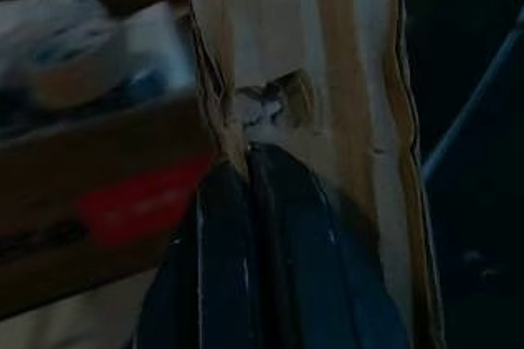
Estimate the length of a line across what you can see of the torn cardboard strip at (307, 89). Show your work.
Physical size ~ 3.7 cm
Endpoints: (204, 104), (407, 75)
Size in pixels = sqrt((407 - 204)**2 + (104 - 75)**2) = 205 px
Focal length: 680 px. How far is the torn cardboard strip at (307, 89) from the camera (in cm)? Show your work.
Depth = focal length * physical size / size in pixels = 680 * 3.7 / 205 = 12.3 cm
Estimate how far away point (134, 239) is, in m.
0.400
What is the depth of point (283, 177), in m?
0.100
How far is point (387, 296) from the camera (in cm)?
7.7
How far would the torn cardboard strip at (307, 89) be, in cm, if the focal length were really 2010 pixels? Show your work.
Depth = focal length * physical size / size in pixels = 2010 * 3.7 / 205 = 36.3 cm
